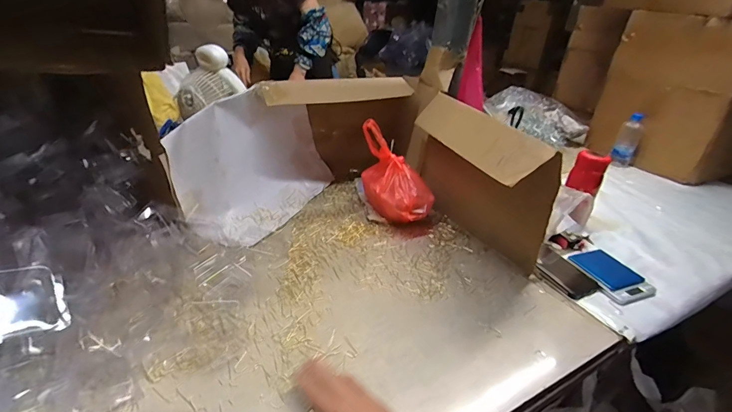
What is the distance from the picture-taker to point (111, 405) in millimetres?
424

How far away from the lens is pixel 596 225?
39.54 inches

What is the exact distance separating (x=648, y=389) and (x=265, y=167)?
103.1cm

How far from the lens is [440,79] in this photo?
34.87 inches

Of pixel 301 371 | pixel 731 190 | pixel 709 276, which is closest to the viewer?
pixel 301 371

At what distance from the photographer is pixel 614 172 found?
139.7 centimetres

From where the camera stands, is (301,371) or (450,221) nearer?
(301,371)

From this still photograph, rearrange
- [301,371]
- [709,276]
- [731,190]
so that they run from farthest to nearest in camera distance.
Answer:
[731,190] → [709,276] → [301,371]

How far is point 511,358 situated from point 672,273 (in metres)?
0.49

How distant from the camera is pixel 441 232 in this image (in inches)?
32.61

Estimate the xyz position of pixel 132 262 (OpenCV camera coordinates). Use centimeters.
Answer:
(-37.1, 9.0, 59.5)

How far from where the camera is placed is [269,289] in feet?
2.02

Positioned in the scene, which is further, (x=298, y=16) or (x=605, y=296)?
(x=298, y=16)

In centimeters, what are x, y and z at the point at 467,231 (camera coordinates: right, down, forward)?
(22.3, 5.5, 82.0)

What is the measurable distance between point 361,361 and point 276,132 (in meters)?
0.59

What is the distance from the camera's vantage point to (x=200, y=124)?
0.76 meters

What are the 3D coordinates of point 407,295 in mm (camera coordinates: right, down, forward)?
(70, 152, 634)

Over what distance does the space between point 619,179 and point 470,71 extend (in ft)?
2.60

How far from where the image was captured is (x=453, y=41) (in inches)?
34.00

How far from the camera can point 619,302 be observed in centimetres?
66.7

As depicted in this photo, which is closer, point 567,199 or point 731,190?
point 567,199

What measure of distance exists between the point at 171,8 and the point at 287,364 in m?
2.19

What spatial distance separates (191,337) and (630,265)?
2.739ft
